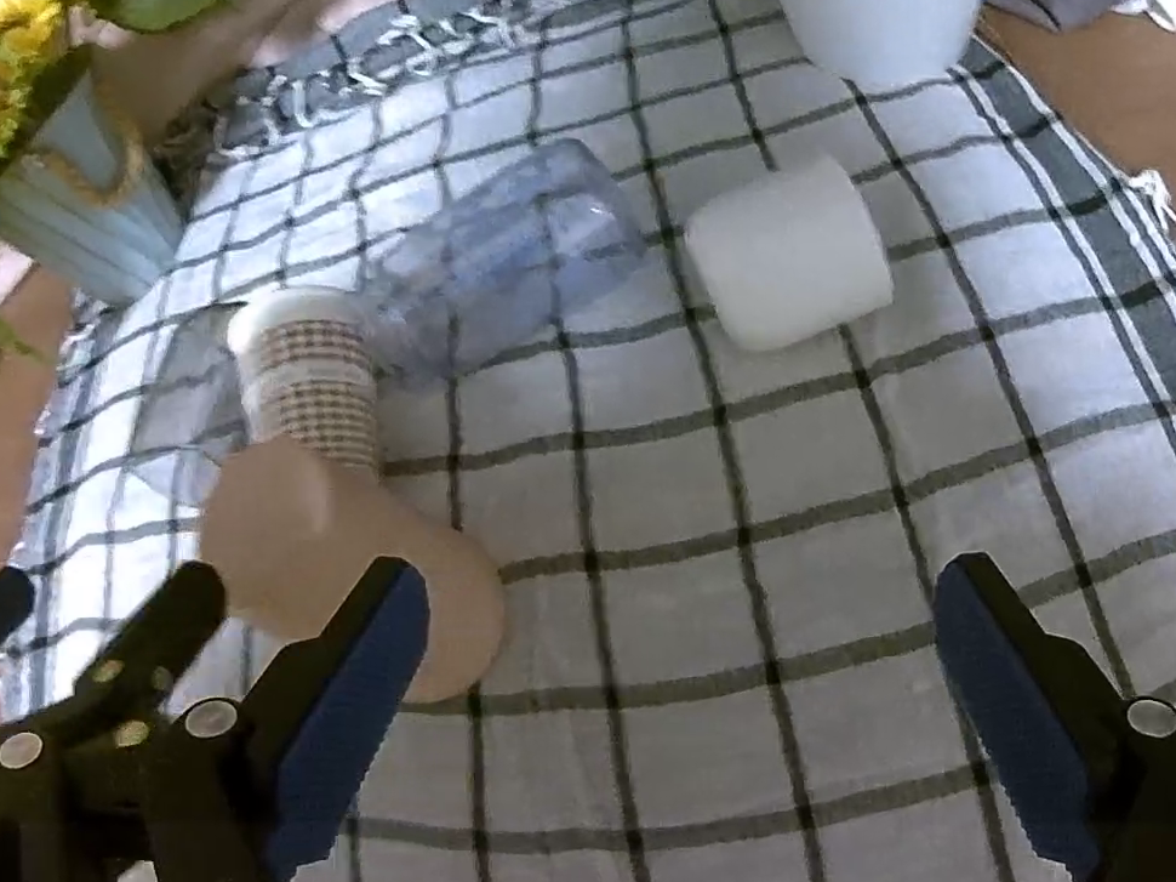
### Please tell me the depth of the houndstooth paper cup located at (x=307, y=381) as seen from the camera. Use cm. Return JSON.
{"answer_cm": 28.4}

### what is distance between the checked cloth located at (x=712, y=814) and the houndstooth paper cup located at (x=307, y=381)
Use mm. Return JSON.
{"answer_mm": 227}

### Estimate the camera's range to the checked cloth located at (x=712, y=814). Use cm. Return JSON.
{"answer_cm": 21.3}

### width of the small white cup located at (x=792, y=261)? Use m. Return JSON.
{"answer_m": 0.066}

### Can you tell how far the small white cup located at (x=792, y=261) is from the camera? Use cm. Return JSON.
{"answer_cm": 26.7}

